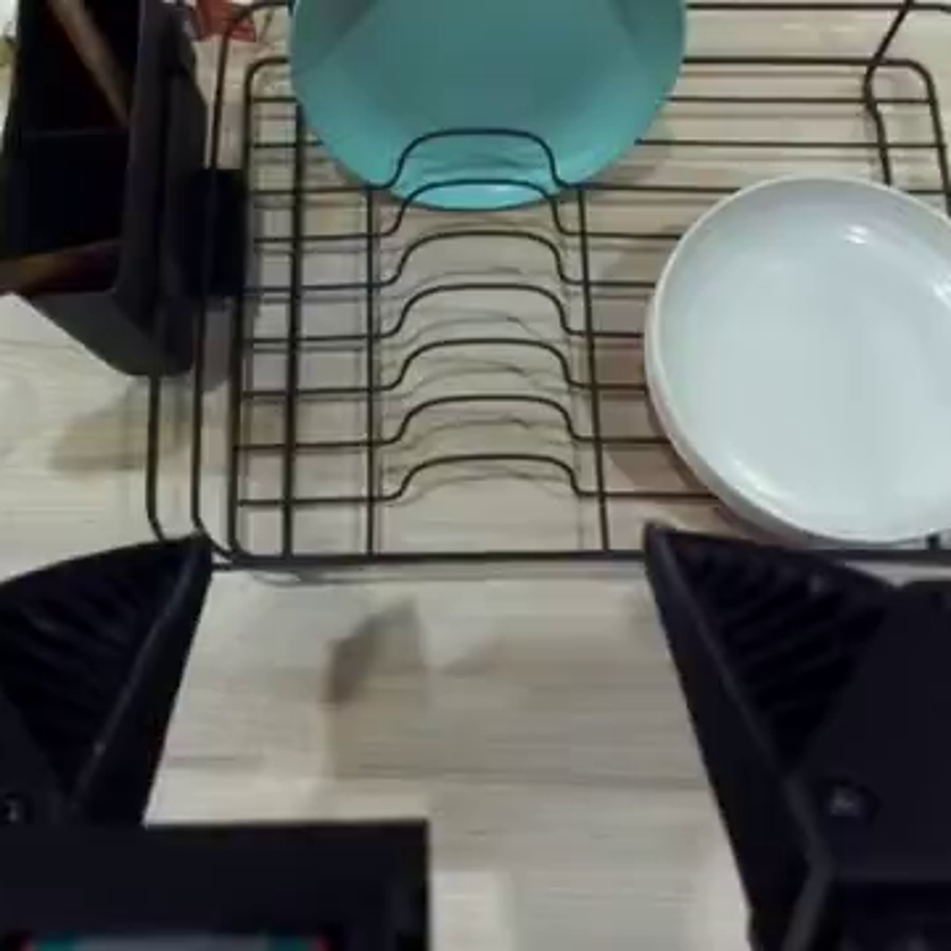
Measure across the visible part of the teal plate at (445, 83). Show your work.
True size ≈ 17.1 cm
Edge pixels: (302, 104), (661, 104)
Size in pixels = 661 − 302 = 359 px
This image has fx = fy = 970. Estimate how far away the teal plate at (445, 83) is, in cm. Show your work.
Depth = focal length × true size ÷ size in pixels = 970 × 17.1 ÷ 359 = 46.2 cm
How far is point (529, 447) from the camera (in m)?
0.477
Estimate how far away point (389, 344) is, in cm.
49.0
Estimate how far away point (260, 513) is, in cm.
46.8
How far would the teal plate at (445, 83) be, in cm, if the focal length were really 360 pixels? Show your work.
Depth = focal length × true size ÷ size in pixels = 360 × 17.1 ÷ 359 = 17.1 cm
